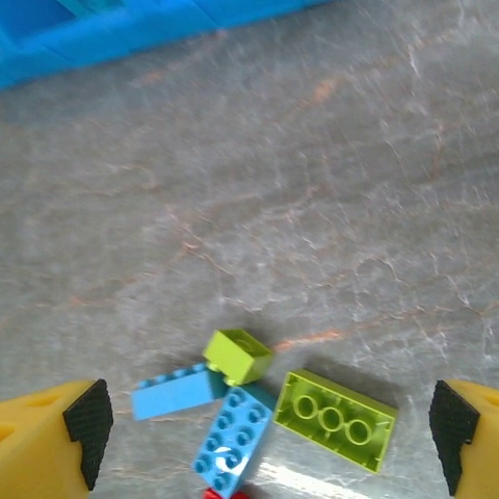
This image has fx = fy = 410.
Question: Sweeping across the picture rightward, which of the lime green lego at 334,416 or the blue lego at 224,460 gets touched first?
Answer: the blue lego

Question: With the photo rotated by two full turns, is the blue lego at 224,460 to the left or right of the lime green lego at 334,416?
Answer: left

